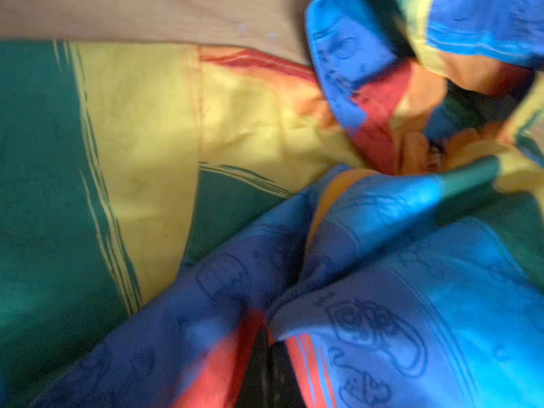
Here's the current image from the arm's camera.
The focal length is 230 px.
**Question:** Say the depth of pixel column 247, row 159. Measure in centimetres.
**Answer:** roughly 14 cm

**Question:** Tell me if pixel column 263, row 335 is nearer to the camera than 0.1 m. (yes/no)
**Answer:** yes

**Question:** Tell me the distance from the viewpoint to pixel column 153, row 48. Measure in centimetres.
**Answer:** roughly 12 cm

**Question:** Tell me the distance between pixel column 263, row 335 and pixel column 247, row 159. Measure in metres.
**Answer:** roughly 0.09 m

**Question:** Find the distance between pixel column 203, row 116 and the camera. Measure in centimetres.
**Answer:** roughly 13 cm

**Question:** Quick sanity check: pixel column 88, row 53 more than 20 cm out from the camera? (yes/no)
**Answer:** no

